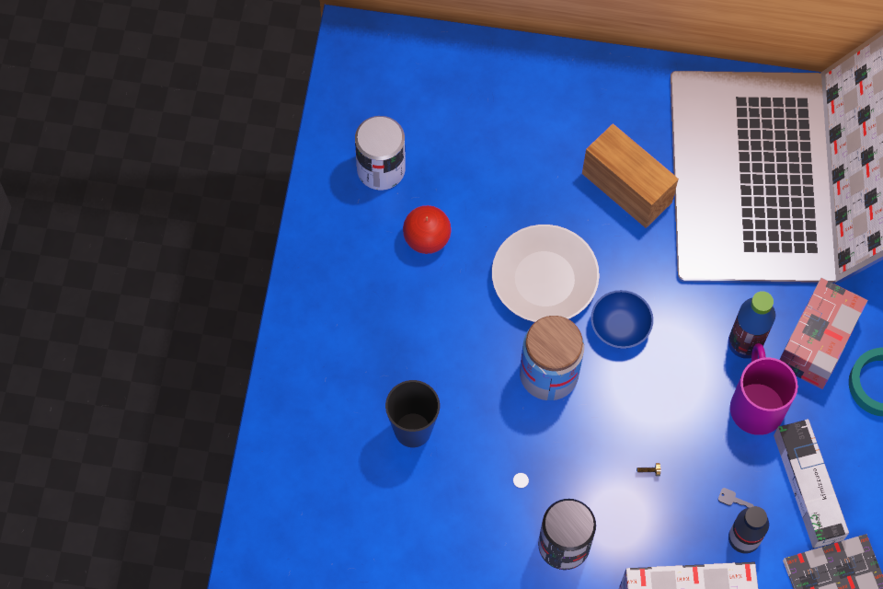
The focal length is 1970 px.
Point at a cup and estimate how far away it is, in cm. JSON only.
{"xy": [412, 411], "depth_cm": 285.6}
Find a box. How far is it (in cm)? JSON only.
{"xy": [810, 483], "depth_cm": 278.8}
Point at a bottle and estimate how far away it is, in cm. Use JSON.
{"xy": [751, 324], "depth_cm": 279.6}
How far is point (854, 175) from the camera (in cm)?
294.7
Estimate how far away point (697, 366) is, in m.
2.90
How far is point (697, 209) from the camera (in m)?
2.98
